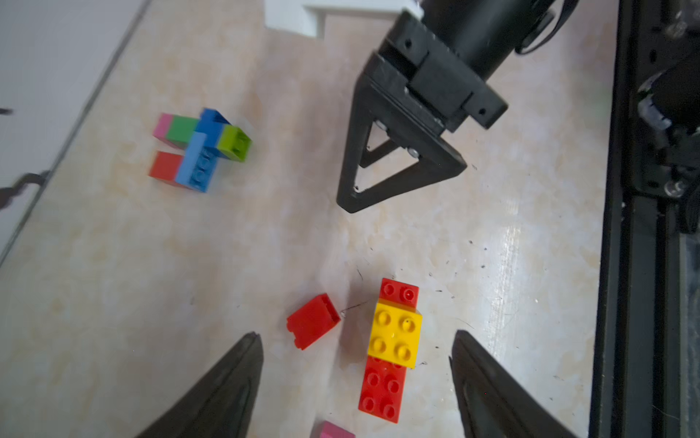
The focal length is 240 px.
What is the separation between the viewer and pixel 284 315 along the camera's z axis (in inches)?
10.66

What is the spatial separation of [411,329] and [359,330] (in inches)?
4.29

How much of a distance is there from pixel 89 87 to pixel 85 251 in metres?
0.27

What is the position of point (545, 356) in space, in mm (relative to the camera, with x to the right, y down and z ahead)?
(182, 130, 231)

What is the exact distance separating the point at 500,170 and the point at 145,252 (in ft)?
1.45

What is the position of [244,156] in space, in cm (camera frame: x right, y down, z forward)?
(-14.3, -6.6, 32.3)

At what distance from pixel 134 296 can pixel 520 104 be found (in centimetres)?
51.6

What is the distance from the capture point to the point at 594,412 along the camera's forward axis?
217 millimetres

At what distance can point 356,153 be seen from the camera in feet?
0.46

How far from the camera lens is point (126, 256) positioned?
31.3 cm

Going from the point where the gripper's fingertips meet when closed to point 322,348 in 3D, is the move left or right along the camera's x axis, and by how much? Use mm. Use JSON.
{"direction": "left", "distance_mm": 32}

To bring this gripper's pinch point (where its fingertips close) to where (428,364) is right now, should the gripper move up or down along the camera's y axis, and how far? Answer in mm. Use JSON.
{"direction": "down", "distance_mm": 92}

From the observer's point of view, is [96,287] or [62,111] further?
[62,111]

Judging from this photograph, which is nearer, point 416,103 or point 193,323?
point 416,103

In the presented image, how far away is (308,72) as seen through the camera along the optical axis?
0.35 meters

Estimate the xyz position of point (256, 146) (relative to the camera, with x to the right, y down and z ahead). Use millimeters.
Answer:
(-128, -80, 328)

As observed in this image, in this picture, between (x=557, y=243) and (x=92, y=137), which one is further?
(x=92, y=137)

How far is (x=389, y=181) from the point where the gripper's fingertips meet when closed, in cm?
8.9

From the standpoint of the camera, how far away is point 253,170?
0.32 metres

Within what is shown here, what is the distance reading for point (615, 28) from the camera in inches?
11.96

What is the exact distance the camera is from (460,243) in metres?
0.27

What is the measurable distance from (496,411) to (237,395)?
80 millimetres

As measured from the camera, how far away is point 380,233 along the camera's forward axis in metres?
0.28

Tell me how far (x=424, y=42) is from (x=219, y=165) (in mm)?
304

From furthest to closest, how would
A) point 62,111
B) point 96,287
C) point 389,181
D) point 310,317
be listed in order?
point 62,111 → point 96,287 → point 310,317 → point 389,181

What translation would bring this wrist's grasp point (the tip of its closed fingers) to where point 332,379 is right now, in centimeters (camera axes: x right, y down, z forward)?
(-2.1, 11.2, 15.5)

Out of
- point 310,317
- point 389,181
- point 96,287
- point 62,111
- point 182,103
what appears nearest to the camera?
point 389,181
